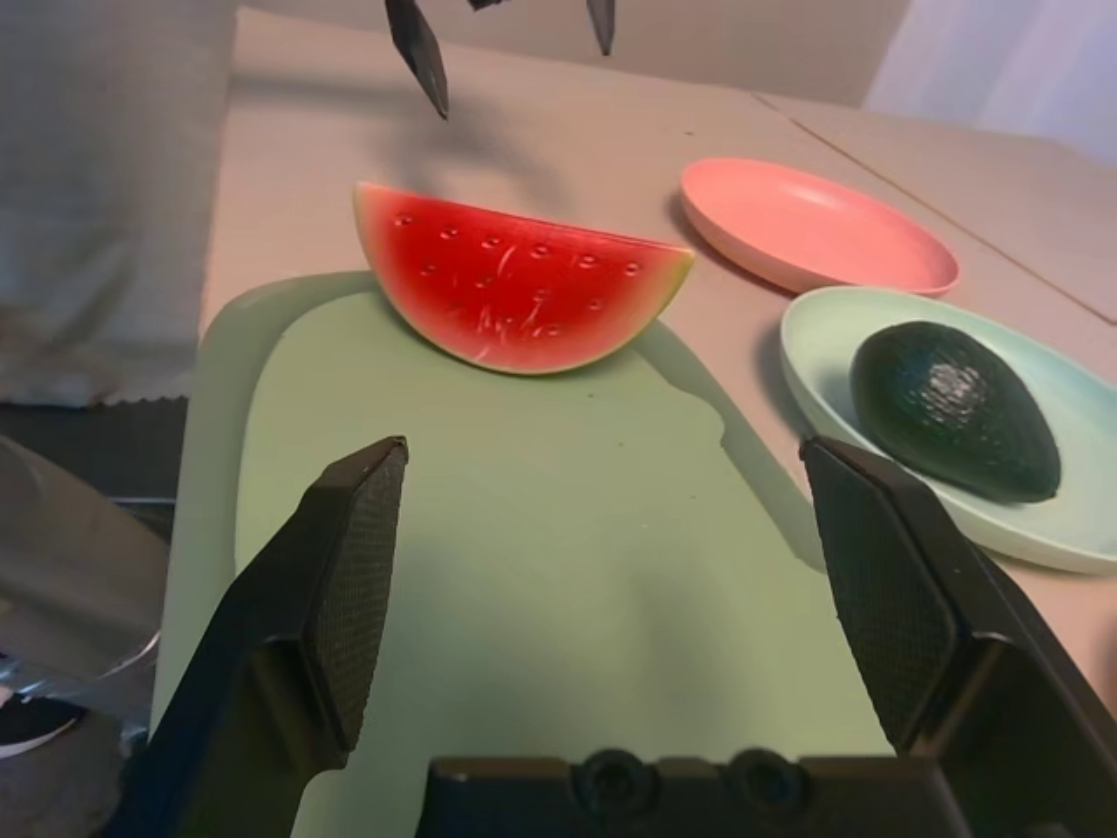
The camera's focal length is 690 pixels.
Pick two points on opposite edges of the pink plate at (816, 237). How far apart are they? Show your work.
Actual span ≈ 18.3 cm
Opposite edges: (682, 186), (948, 288)
Span in pixels = √((948 − 682)² + (288 − 186)²) = 285 px
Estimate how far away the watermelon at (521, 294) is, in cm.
27.9
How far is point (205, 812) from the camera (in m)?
0.064
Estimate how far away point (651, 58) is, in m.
1.011
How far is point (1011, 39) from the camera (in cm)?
105.9
